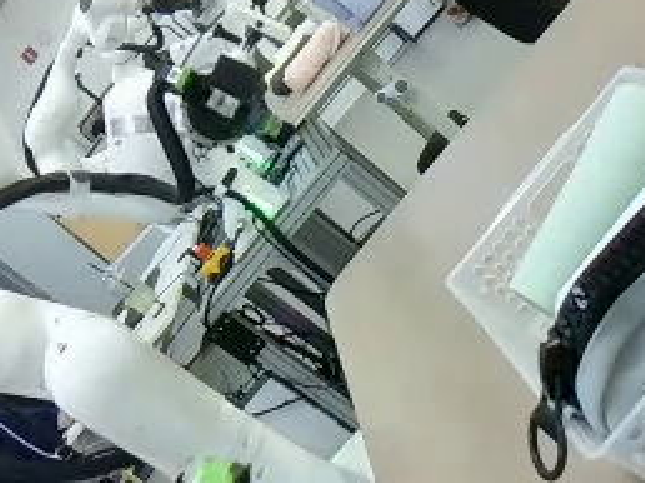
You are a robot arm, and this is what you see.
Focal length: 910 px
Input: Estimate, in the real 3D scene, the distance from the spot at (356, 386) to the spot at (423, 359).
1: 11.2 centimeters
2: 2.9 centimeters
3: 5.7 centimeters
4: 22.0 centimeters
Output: 1
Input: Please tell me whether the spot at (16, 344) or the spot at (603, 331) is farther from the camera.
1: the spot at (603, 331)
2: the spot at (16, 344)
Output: 2
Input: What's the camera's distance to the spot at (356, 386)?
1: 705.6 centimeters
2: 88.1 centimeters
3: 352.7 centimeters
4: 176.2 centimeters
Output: 2
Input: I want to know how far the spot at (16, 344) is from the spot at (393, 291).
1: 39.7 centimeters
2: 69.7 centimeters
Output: 1
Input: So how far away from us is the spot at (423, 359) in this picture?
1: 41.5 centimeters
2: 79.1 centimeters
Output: 2
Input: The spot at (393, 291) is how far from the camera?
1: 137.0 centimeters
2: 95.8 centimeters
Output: 2
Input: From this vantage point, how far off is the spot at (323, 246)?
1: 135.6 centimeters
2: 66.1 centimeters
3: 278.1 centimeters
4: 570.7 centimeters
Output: 3
